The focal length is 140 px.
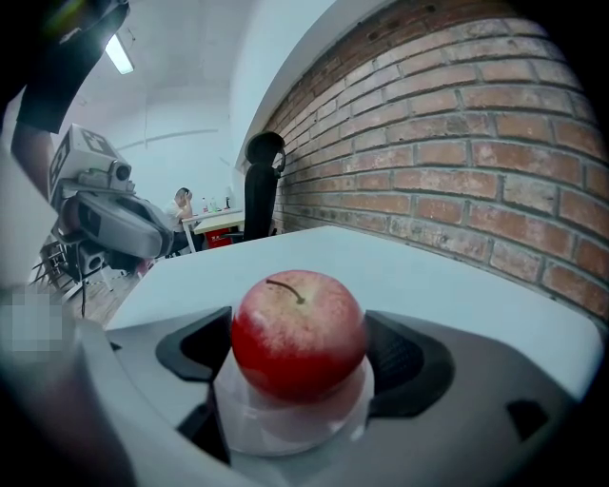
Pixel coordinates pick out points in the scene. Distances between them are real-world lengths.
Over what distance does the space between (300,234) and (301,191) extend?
0.34m

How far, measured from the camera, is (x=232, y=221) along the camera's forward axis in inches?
41.22

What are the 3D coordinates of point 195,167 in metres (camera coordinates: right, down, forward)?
(-1.541, -1.076, 1.680)

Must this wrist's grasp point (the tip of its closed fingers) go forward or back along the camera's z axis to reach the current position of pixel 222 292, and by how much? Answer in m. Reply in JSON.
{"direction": "forward", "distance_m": 0.099}

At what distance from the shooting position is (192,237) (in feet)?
5.16

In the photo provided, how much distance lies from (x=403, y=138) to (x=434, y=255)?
28.0 centimetres

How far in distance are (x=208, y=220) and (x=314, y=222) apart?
1.14 m

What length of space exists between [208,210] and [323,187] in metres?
1.95

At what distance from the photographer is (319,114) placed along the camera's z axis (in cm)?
46.2

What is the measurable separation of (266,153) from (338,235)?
1.618 ft

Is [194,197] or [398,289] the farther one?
[194,197]

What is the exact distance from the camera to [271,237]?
0.45 metres

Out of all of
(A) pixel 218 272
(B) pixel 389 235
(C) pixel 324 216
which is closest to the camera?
(A) pixel 218 272

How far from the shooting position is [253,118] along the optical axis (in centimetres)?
74.4

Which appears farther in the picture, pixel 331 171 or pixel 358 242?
pixel 331 171

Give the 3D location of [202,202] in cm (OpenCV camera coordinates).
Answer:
(-146.0, -58.4, 183.5)

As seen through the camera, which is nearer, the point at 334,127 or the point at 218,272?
the point at 218,272

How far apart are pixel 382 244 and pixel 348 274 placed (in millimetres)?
166

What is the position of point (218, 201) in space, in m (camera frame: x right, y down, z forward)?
(-1.251, -0.612, 1.951)

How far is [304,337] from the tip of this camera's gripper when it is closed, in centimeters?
5.2

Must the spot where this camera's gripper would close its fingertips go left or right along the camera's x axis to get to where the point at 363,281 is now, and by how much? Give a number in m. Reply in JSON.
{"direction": "right", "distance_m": 0.107}

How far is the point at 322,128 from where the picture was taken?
1.556 ft

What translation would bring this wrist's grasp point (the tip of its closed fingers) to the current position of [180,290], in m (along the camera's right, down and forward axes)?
(-0.209, 0.034, 0.098)

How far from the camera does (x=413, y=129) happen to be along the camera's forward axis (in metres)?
0.23

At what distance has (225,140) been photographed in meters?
1.80

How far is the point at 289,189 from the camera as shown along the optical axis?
820 millimetres

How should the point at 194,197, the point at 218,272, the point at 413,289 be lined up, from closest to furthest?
the point at 413,289
the point at 218,272
the point at 194,197
